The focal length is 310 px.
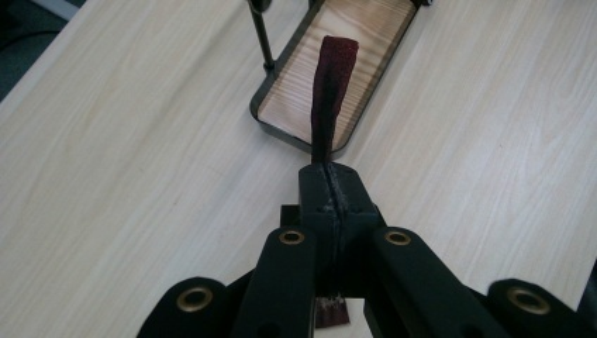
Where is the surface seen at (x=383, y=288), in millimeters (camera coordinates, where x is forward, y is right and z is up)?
(71, 20, -28)

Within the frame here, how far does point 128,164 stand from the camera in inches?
12.39

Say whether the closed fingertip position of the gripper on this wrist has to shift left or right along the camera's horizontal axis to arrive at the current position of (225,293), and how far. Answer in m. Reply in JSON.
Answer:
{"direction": "left", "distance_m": 0.024}

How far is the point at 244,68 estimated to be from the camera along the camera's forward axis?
12.99 inches

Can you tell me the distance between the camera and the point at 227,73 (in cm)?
33.0

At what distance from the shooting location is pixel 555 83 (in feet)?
0.954

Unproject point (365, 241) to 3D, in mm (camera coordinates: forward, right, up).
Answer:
(82, 18, -19)

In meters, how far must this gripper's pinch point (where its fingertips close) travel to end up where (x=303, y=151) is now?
0.187

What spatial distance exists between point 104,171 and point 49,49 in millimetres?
182

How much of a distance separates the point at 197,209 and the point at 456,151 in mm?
252

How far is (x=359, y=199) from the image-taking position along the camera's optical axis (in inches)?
3.56

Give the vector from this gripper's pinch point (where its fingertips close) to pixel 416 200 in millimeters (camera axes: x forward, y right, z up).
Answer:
(164, 97, -21)

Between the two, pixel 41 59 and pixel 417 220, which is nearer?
pixel 417 220

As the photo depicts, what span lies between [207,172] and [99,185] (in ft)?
0.380

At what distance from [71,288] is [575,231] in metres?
0.456

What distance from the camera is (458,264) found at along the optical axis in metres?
0.260

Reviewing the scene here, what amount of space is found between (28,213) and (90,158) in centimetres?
8.2

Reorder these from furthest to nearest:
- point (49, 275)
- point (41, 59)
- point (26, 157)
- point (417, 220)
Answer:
point (41, 59) → point (26, 157) → point (49, 275) → point (417, 220)

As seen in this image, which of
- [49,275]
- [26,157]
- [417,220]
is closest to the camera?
[417,220]

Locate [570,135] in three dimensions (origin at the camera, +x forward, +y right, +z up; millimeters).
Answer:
(277, 249, 31)

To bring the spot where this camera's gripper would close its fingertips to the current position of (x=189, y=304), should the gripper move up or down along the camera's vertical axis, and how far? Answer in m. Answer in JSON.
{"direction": "down", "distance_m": 0.018}

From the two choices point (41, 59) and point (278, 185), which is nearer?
point (278, 185)

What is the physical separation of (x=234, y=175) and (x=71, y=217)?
0.173 metres

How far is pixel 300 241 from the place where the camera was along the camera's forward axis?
0.240 ft

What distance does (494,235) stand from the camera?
10.36 inches

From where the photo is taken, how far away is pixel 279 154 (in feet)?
0.987

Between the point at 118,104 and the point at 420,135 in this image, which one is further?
the point at 118,104
